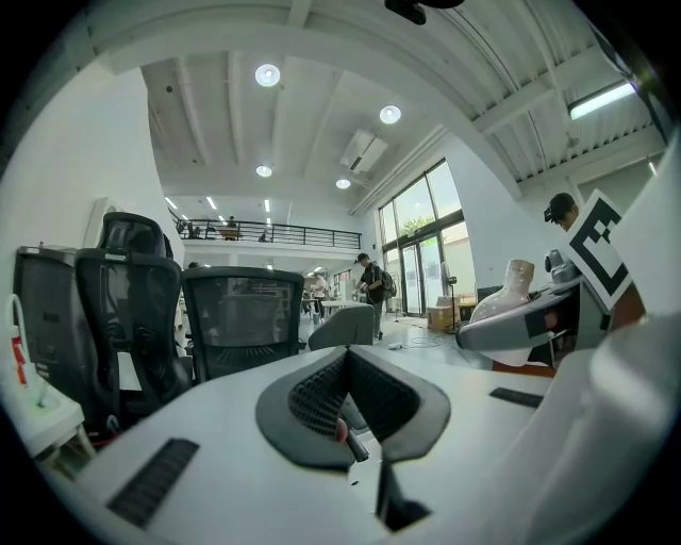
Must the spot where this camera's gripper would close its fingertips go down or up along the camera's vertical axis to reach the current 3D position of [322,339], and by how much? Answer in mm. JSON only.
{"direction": "down", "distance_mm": 295}

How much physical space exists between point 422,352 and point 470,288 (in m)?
2.317

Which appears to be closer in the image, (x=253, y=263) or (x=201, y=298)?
(x=201, y=298)

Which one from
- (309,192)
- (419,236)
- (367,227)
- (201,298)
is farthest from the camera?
(367,227)

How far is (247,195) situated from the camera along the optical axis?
464.1 cm

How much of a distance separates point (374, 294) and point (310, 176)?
16.252 feet

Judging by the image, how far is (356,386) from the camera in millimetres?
91

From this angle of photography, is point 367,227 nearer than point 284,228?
No

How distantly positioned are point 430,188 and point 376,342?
4326mm

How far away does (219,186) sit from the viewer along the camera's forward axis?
4.162m

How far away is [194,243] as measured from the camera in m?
4.035

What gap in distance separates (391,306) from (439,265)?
2.211 meters

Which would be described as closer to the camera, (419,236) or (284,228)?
(419,236)

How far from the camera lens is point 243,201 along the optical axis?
4.798 m

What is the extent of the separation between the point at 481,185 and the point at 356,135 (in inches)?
129.96

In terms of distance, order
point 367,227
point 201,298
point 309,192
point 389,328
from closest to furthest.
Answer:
point 201,298 < point 389,328 < point 309,192 < point 367,227

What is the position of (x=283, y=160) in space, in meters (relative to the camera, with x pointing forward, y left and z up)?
(4.478, 1.937, 3.580)

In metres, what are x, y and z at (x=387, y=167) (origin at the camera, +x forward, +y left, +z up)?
(4.595, -1.451, 3.309)

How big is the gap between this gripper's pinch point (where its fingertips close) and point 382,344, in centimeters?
267.7

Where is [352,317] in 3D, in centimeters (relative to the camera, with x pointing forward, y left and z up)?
(82.4, -5.1, -25.4)

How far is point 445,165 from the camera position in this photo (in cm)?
352.5

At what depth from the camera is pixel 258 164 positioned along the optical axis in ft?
14.758

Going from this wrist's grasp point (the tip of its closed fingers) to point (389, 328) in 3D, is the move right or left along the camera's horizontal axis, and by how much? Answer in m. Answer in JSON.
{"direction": "right", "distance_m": 1.076}

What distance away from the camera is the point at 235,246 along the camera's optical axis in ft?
15.138

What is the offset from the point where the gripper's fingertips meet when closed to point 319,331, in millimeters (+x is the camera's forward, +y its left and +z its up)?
(659, 124, -257)

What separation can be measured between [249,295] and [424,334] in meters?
3.124

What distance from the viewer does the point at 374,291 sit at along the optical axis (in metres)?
2.559
